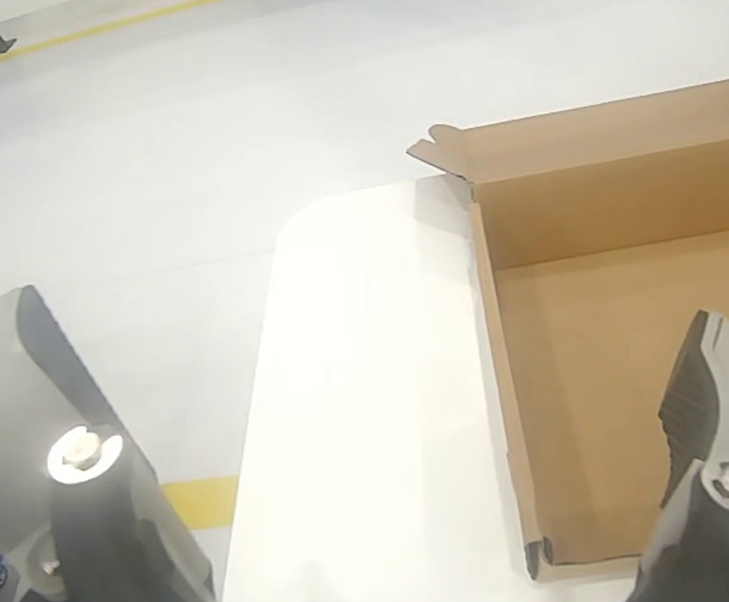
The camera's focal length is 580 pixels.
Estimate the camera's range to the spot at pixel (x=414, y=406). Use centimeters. Approximately 36.2 cm.
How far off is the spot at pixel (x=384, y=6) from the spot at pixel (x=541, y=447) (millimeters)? My estimate is 2463 mm.
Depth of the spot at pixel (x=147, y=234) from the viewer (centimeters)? Estimated at 184.3 cm.
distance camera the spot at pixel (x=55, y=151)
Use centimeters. I'd say 235.9 cm.
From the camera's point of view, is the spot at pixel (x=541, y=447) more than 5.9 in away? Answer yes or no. yes
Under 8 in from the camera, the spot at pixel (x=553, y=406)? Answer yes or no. no
